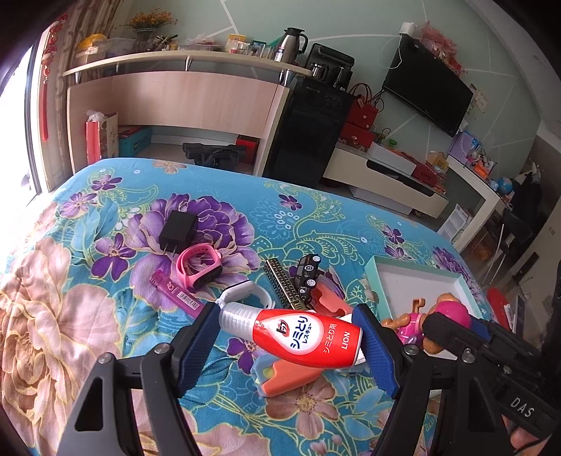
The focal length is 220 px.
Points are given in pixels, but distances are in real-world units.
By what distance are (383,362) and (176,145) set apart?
1.787m

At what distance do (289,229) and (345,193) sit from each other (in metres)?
1.375

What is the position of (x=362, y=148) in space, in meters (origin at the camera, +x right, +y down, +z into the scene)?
(0.582, -0.740, 1.413)

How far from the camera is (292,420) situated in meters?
0.153

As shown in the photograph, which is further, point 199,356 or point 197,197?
point 197,197

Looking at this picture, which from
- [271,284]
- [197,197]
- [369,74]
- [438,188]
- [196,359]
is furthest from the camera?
[438,188]

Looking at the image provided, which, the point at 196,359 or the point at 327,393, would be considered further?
the point at 327,393

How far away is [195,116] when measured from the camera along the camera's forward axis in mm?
1136

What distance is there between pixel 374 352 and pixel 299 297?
0.165 metres

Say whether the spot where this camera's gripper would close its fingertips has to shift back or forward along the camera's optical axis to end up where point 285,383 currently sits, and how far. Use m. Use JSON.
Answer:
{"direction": "forward", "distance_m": 0.032}

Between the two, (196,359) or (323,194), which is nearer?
(196,359)

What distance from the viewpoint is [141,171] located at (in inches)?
13.50

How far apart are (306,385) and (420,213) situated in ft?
7.014

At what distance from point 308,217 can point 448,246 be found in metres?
0.494

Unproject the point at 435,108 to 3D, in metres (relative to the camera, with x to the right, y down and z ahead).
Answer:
(1.241, -1.141, 1.163)

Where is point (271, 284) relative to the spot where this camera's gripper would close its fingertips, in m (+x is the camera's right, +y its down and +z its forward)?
(-0.017, 0.012, 0.134)

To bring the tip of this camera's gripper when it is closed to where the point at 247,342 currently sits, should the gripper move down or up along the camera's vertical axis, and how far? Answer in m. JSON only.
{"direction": "down", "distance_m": 0.061}

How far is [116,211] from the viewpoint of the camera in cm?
25.6

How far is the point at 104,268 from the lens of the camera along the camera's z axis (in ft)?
0.627

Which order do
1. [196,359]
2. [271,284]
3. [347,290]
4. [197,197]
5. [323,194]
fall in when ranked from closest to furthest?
[196,359] → [271,284] → [347,290] → [197,197] → [323,194]

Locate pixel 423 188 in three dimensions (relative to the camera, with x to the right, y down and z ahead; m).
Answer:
(1.177, -0.498, 1.512)

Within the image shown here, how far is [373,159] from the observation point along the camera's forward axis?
53.28 inches

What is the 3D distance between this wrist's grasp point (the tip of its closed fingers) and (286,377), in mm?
89

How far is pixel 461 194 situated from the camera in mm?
1782

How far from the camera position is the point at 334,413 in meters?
0.166

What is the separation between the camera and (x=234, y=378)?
0.551 feet

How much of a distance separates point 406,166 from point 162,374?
1799 mm
